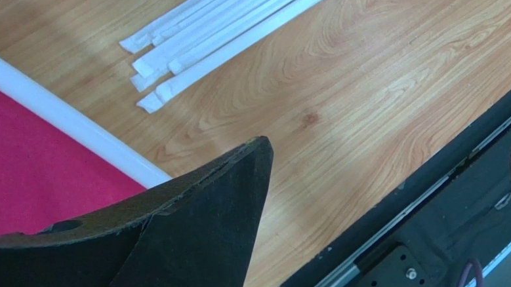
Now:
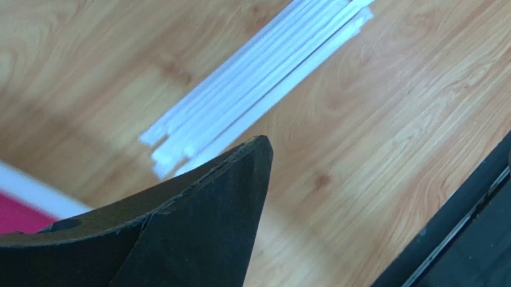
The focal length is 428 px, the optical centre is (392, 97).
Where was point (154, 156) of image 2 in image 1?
[135, 66]
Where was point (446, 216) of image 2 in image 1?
[427, 173]
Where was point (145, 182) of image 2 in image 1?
[122, 93]
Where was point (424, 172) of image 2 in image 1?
[412, 126]
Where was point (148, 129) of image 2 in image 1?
[131, 35]
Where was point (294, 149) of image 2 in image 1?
[286, 82]
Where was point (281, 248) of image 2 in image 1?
hidden
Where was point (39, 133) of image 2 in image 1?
[5, 18]
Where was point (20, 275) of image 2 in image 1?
on the gripper
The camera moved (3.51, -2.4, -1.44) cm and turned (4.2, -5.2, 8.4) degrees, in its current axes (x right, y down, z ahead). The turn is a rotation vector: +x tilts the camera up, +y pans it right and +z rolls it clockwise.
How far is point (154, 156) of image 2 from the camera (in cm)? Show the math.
In image 1: (135, 66)
Lens distortion: small
Without the rotation = (135, 66) rotated by (-4.2, 5.2, -8.4) degrees = (186, 131)
Parallax in x = 186 - 154 = 32 px
Pixels from centre = 186 - 392 = -206 px
Depth = (focal length · move right - pixels from centre · move ahead) / parallax = (428 · 3.51 - (-206) · (-1.44)) / 32 = (1502.28 - 296.64) / 32 = 1205.64 / 32 = 37.7 cm
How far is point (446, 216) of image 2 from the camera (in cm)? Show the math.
In image 1: (427, 173)
Lens distortion: small
Without the rotation = (427, 173) rotated by (-4.2, 5.2, -8.4) degrees = (481, 198)
Parallax in x = 481 - 446 = 35 px
Pixels from centre = 481 - 392 = 89 px
Depth = (focal length · move right - pixels from centre · move ahead) / parallax = (428 · 3.51 - 89 · (-1.44)) / 35 = (1502.28 - (-128.16)) / 35 = 1630.44 / 35 = 46.6 cm
